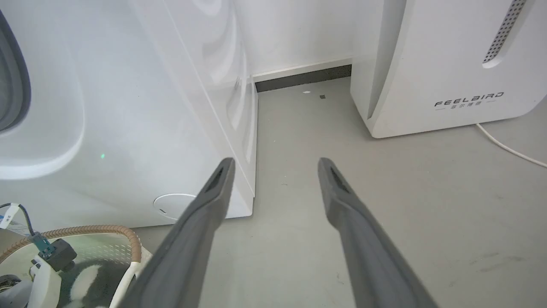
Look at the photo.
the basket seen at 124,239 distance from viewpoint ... 0.331 m
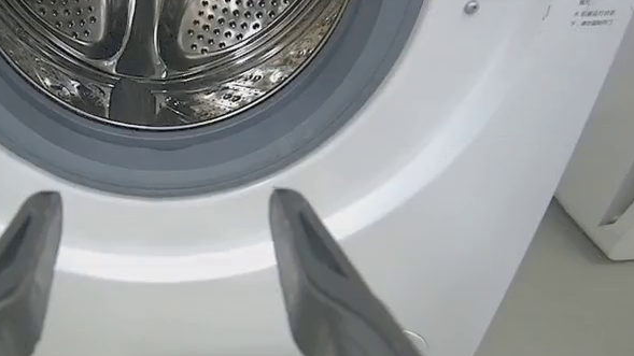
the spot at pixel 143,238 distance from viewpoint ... 0.442 m
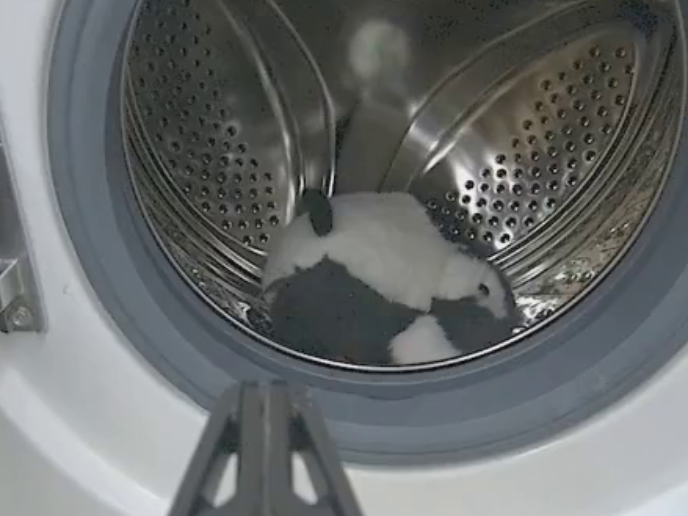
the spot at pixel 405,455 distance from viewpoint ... 0.432 m
